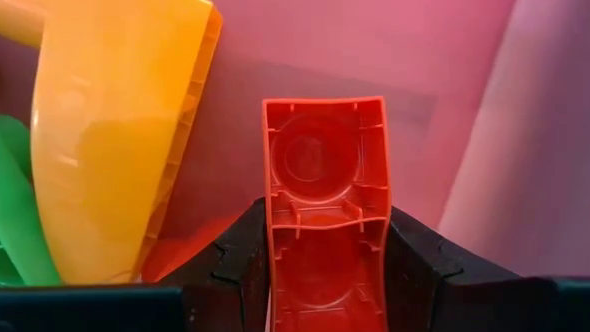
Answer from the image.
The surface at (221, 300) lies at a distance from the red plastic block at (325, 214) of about 0.049 m.
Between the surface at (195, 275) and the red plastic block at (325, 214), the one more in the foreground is the surface at (195, 275).
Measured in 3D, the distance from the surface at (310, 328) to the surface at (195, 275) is 0.046 m.
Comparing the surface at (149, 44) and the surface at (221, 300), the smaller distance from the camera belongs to the surface at (221, 300).
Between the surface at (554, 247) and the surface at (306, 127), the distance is 0.150 m.
